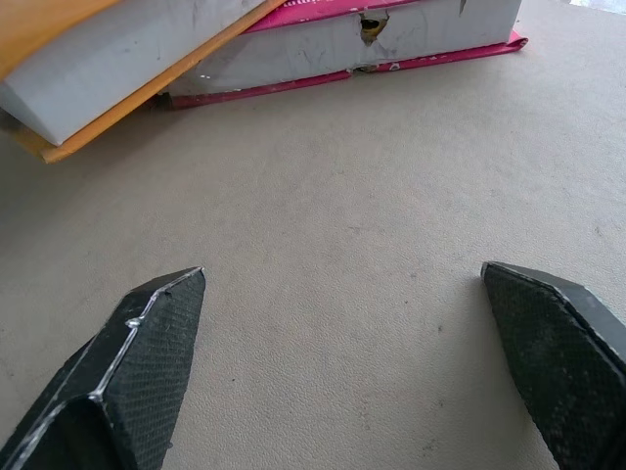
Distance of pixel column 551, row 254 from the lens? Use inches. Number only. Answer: 4.2
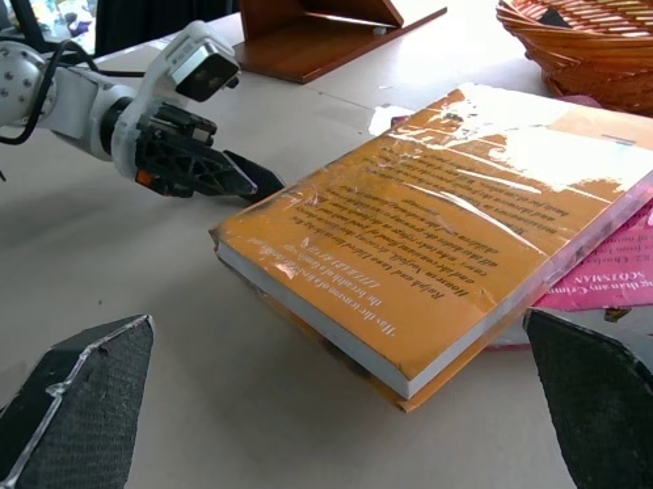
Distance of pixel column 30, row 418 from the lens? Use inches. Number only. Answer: 2.4
